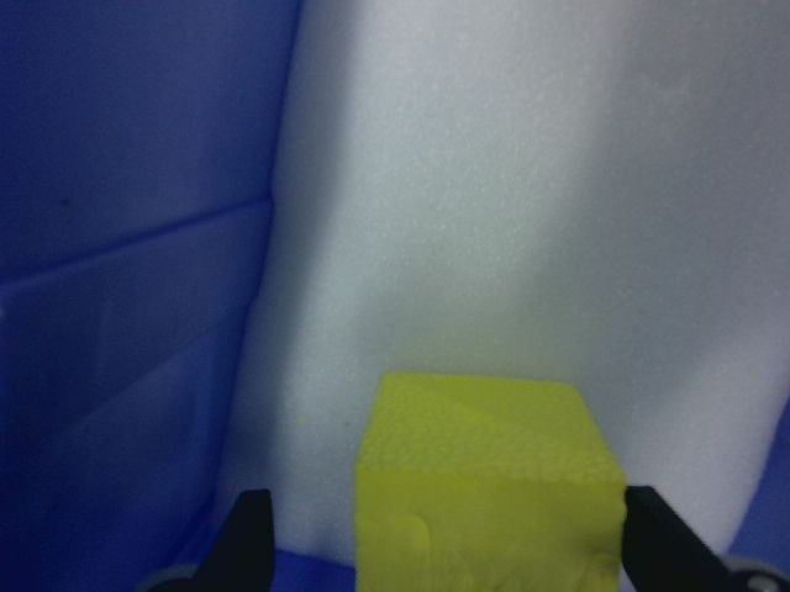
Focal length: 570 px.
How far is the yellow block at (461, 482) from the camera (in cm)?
12.3
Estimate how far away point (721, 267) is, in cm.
16.9
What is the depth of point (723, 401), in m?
0.179
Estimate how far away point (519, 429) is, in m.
0.143
